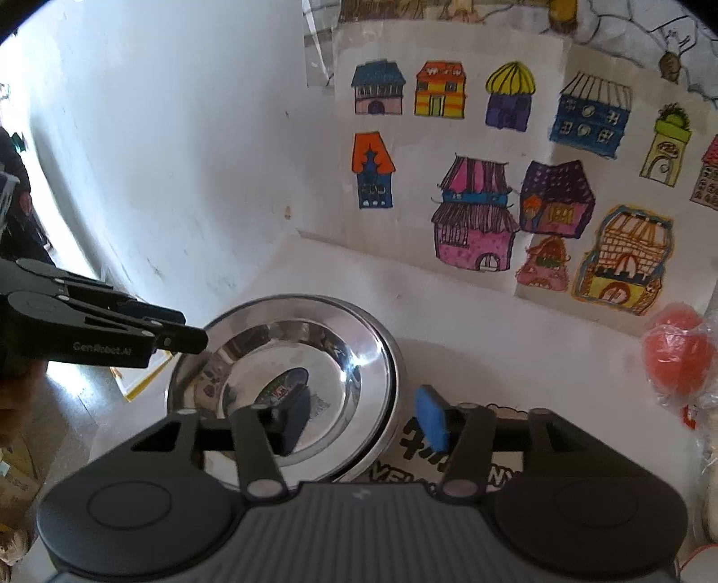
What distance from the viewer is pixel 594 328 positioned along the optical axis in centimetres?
24.6

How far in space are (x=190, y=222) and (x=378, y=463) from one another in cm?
50.2

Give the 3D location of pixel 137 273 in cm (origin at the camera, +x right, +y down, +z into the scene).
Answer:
(-70.5, -11.9, 85.6)

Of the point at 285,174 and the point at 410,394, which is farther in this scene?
the point at 285,174

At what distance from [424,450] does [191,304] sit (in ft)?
2.354

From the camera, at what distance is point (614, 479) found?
0.048 m

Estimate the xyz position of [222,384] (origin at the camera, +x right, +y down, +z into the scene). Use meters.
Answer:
(-0.108, 0.056, 0.234)

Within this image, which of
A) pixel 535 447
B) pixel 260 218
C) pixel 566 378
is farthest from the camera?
pixel 260 218

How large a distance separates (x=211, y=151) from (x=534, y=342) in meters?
0.430

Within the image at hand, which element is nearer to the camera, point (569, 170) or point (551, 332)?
point (569, 170)

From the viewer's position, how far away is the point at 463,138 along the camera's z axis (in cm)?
22.2

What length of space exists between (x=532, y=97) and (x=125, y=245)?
99.9 cm

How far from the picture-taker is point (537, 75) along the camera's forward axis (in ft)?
0.524

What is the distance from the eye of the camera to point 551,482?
0.052m

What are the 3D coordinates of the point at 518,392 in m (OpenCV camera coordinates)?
(0.112, 0.058, 0.218)

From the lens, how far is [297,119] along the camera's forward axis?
281mm

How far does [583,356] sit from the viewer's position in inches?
9.03

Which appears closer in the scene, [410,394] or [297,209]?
[410,394]

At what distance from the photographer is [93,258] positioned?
3.651 feet

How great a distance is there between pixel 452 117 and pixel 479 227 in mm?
97

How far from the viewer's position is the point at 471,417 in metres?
0.086

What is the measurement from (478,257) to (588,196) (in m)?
0.118

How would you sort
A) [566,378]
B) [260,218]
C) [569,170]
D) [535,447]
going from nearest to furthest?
[535,447] < [569,170] < [566,378] < [260,218]
